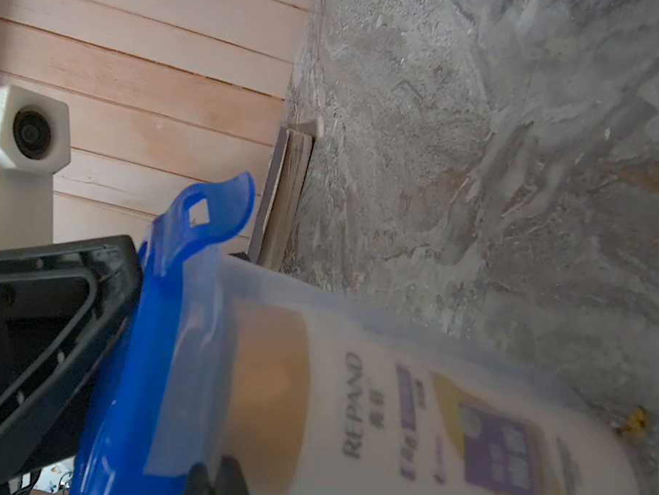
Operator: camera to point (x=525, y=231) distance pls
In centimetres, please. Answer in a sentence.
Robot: The depth is 21.4cm.
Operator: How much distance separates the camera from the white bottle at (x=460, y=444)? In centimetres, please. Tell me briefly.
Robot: 12.8cm.
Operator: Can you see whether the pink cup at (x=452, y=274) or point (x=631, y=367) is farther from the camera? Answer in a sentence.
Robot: I'd need a view that shows the pink cup, and this one doesn't.
